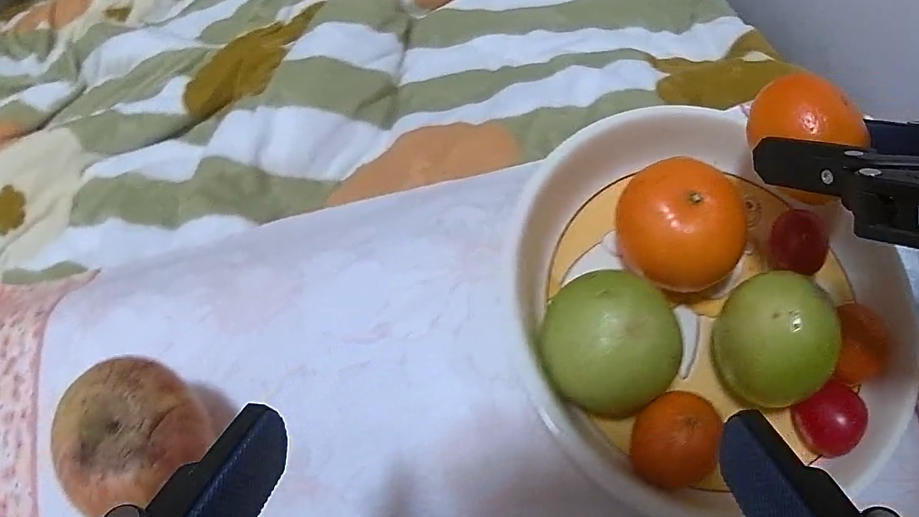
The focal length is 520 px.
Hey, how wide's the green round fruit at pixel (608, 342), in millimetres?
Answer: 48 mm
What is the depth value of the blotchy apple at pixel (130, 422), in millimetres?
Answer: 135 mm
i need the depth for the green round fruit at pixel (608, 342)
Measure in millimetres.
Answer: 164 mm
